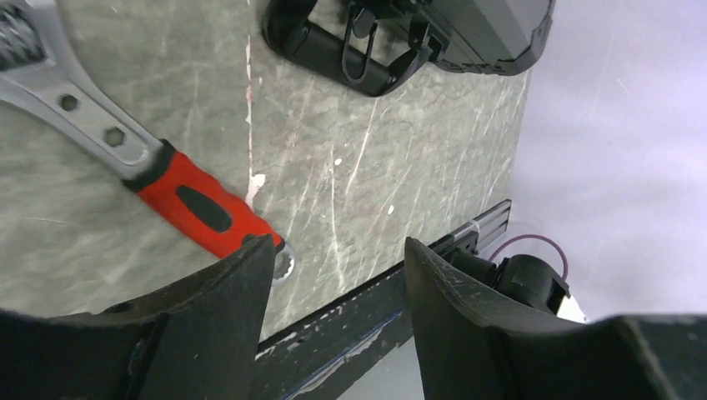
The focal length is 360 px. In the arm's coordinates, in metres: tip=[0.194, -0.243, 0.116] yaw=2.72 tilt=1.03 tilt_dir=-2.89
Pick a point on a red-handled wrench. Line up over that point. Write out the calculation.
Red-handled wrench: at (47, 87)
Where the gripper would land: (216, 201)
Error right in the picture ~ -0.063 m
Error up in the picture ~ 0.062 m
Picture right, in the arm's axes = (cos(yaw), sin(yaw)) = (cos(2.72), sin(2.72)) = (-0.912, 0.409)
Picture up, in the arm's axes = (-sin(yaw), cos(yaw)) = (-0.409, -0.912)
Move = error right * picture right + error up * picture up = -0.063 * (-0.912, 0.409) + 0.062 * (-0.409, -0.912) = (0.032, -0.082) m
Target = tip + move = (0.194, -0.243) + (0.032, -0.082) = (0.226, -0.325) m
Length of the move = sqrt(0.032**2 + (-0.082)**2) = 0.088 m
Lined up already (within 0.02 m)? 0.088 >= 0.02, so no
